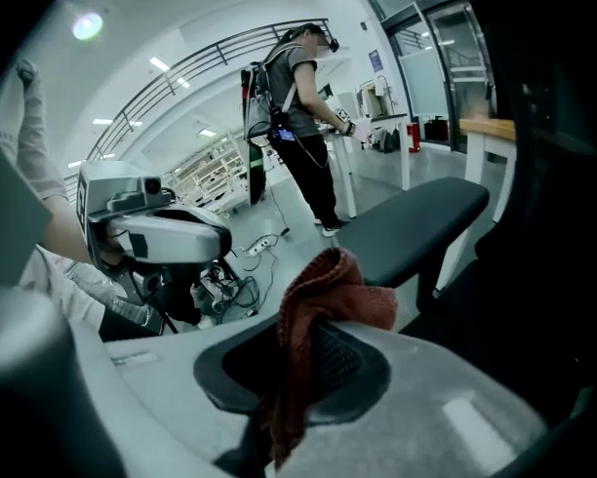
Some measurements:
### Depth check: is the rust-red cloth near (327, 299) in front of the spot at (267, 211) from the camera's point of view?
yes

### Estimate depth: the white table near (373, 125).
Roughly 0.86 m from the viewpoint.

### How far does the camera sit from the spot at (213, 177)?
About 3.07 m.

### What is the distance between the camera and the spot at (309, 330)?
That's 0.08 m.

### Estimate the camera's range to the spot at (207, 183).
It's about 3.08 m away.

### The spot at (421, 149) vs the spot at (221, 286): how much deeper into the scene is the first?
Something like 1.15 m.

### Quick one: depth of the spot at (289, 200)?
Approximately 2.19 m.

